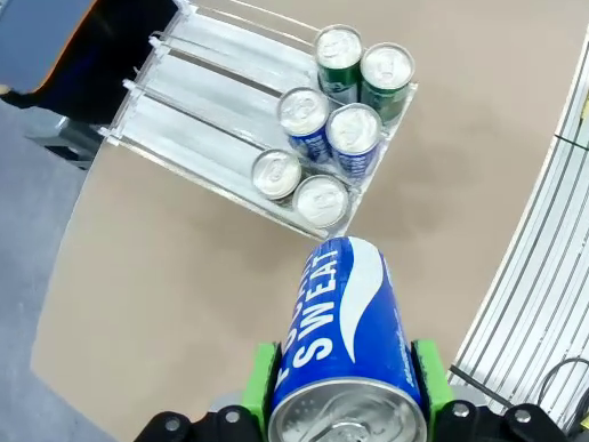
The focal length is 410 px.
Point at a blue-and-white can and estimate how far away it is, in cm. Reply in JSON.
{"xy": [348, 422], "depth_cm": 11.2}
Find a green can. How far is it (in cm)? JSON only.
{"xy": [388, 65], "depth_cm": 38.5}
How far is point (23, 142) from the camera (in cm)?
146.8
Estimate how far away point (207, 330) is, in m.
0.524
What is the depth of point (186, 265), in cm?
52.7
